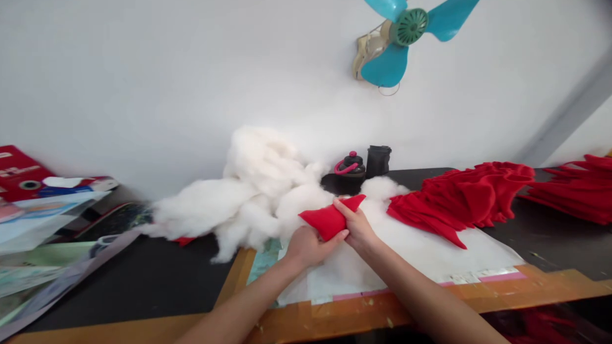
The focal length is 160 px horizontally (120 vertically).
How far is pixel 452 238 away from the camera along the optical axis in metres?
0.334

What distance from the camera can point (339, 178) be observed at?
0.704 metres

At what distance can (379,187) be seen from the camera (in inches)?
19.22

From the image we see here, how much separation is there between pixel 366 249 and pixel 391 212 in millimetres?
212

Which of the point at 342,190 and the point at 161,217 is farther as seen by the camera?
the point at 342,190

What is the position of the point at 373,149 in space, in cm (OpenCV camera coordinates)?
(25.6, -11.2, 56.2)

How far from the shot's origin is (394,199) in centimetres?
44.9

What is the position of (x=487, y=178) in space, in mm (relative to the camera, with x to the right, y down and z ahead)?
(391, 18, 296)

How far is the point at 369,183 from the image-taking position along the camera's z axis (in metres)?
0.516

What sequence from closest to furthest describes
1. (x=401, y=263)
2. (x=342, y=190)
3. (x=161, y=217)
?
(x=401, y=263)
(x=161, y=217)
(x=342, y=190)

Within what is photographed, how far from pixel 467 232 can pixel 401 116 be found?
53.4 centimetres

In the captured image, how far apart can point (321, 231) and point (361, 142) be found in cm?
50.1

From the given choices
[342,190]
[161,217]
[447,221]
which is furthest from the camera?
[342,190]

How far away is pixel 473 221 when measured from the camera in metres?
0.344

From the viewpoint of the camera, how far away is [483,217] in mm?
330

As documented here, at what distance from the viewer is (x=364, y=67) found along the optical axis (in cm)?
34.5

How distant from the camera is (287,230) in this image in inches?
14.21

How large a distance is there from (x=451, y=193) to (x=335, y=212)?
1.113 feet

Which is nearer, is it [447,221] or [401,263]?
[401,263]

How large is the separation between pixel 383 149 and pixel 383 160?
0.060 metres

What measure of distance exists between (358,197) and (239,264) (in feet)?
1.053

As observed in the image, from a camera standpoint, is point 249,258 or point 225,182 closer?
point 249,258

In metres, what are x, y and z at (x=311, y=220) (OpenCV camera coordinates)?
(0.011, 0.113, 0.276)
